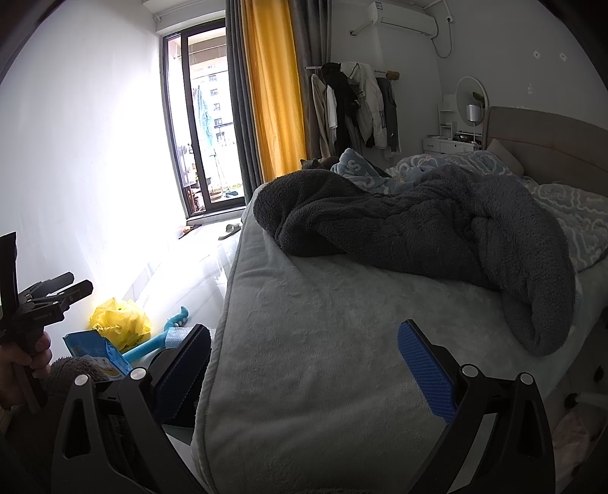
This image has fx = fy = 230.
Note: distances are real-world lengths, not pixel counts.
I'd like to know the distance between point 156,131 and point 406,260.
7.6 feet
When you look at this picture and think about how far things are from the camera, which would you say is nearer, point 406,260 or point 156,131?
point 406,260
how far away is point 414,393 from the camera in this shot
0.7 feet
Does point 223,240 appear deeper in the image than point 182,166?
no
Determine the distance from point 182,166 to point 133,263.
4.4 feet
What's the distance to point 159,182 from the camera position?
5.7 feet
depth of point 133,263
4.1 feet
